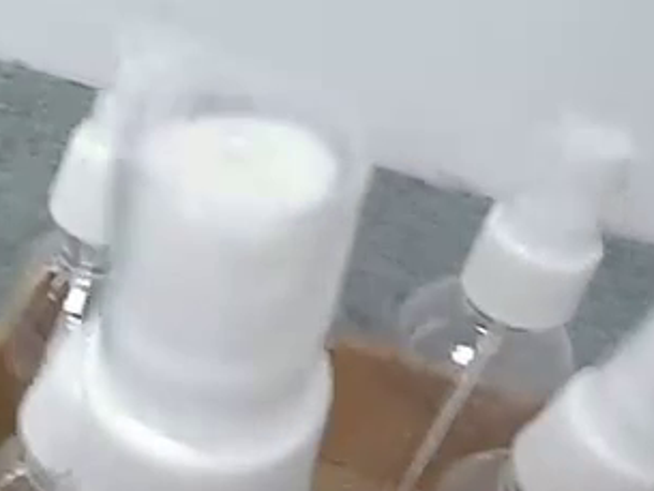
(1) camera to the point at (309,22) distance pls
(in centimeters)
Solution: 52.4
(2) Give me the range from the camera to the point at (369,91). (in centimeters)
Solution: 53.9
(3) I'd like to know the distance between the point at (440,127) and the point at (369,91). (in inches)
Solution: 1.7
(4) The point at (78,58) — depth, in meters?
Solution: 0.570
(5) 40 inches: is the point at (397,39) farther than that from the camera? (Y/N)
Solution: N
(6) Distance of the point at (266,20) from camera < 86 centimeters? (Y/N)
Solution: Y
